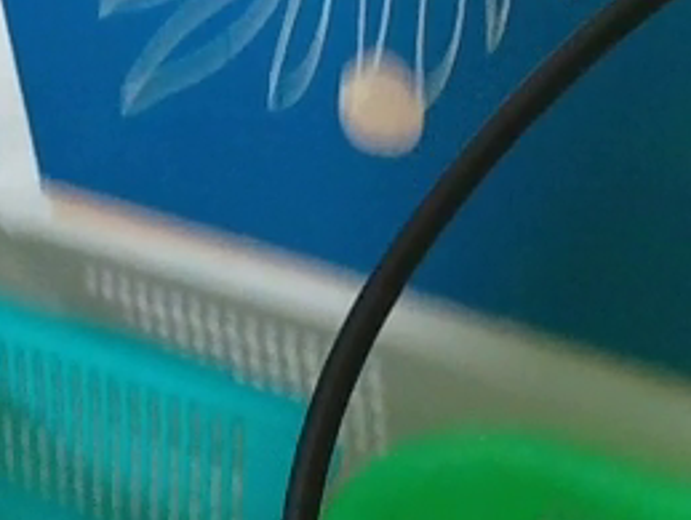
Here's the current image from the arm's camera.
Operator: How much farther into the scene does the spot at pixel column 12, row 220 lie than the spot at pixel column 508, row 518?
Robot: approximately 12.8 cm
Operator: Range to the spot at pixel column 606, row 436?
Robot: approximately 43.0 cm
Operator: What depth does the camera see the spot at pixel column 81, row 473 at?
Robot: approximately 48.6 cm
